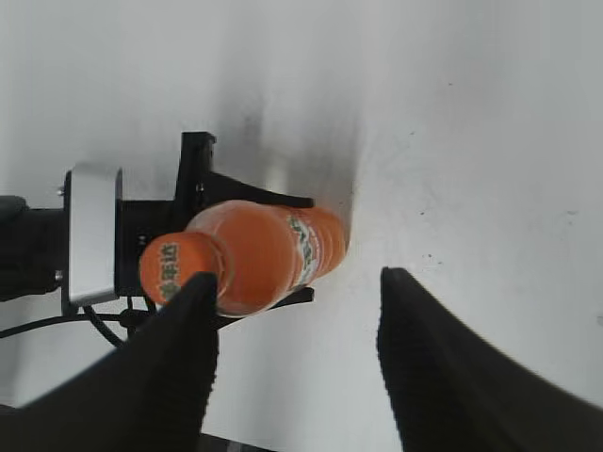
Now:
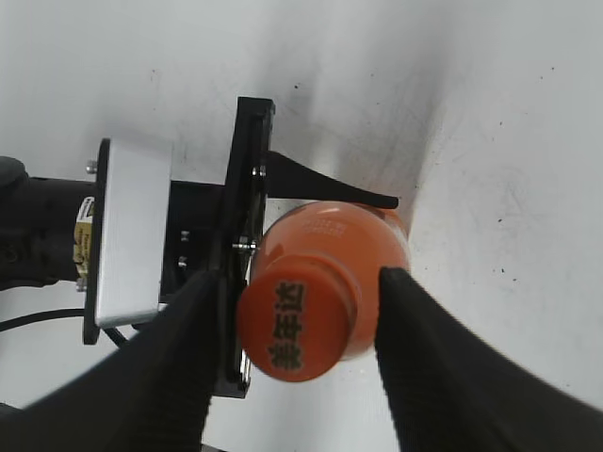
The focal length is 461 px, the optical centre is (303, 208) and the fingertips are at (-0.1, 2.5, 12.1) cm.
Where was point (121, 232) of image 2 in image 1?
[82, 235]
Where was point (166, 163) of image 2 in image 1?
[111, 182]
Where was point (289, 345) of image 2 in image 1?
[171, 283]
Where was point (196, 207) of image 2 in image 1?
[149, 219]
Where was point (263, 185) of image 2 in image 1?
[203, 198]
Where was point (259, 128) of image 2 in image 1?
[201, 155]
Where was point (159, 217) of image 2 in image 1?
[109, 222]
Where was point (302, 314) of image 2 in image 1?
[177, 263]
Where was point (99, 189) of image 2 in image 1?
[66, 206]
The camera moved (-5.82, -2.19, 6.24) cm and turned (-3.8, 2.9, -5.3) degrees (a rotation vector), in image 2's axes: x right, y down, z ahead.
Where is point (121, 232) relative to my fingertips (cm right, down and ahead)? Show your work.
Match in image 1: (82, 235)
Lens distortion: small
With the camera's turn undone = (82, 235) rotated by (3.8, -2.9, 5.3) degrees = (52, 183)
Parallax in x = 52 − 121 = -69 px
Pixels from centre = 52 − 303 = -251 px
Depth = (focal length × move right − pixels from centre × move ahead) / parallax = (461 × (-5.82) − (-251) × 6.24) / (-69) = (-2683.02 − (-1566.24)) / (-69) = -1116.78 / (-69) = 16.2 cm
Right of the camera = (x − centre x) × depth / focal length = (121 − 303) × 16.2 / 461 = -6.4 cm
Down from the camera = (y − centre y) × depth / focal length = (232 − 208) × 16.2 / 461 = 0.8 cm
From the fingertips = (right, down, depth) − fingertips = (-6.4, 0.8, 16.2) − (-0.1, 2.5, 12.1) = (-6.3, -1.7, 4.1) cm
Is that point where the fingertips would close? no
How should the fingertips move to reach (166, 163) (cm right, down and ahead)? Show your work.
Match in image 1: (111, 182)
Lens distortion: small
With the camera's turn undone = (111, 182) rotated by (3.8, -2.9, 5.3) degrees = (86, 131)
Parallax in x = 86 − 166 = -80 px
Pixels from centre = 86 − 303 = -217 px
Depth = (focal length × move right − pixels from centre × move ahead) / parallax = (461 × (-5.82) − (-217) × 6.24) / (-80) = (-2683.02 − (-1354.08)) / (-80) = -1328.94 / (-80) = 16.6 cm
Right of the camera = (x − centre x) × depth / focal length = (166 − 303) × 16.6 / 461 = -4.9 cm
Down from the camera = (y − centre y) × depth / focal length = (163 − 208) × 16.6 / 461 = -1.6 cm
From the fingertips = (right, down, depth) − fingertips = (-4.9, -1.6, 16.6) − (-0.1, 2.5, 12.1) = (-4.8, -4.1, 4.5) cm
Is that point where the fingertips would close? no
